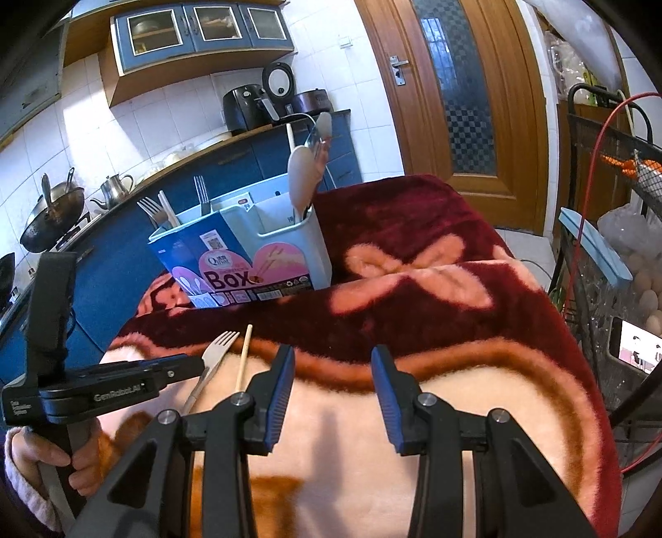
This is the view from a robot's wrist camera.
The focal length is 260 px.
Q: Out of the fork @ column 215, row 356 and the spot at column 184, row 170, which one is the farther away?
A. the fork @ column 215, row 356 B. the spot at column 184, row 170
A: B
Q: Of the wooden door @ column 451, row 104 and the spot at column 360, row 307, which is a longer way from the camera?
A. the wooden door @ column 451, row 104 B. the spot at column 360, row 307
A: A
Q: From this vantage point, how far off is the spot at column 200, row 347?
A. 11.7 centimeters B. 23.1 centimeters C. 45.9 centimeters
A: B
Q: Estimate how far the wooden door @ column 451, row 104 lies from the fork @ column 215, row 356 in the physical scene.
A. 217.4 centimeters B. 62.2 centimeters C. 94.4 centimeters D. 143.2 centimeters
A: D
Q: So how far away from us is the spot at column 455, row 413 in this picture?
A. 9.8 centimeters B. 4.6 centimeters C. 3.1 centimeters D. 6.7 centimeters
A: D
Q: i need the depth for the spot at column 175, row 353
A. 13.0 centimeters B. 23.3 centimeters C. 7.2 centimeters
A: B
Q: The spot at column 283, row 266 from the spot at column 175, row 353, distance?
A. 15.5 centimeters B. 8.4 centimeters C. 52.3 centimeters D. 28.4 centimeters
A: A
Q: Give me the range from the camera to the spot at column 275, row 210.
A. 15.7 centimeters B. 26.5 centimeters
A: B
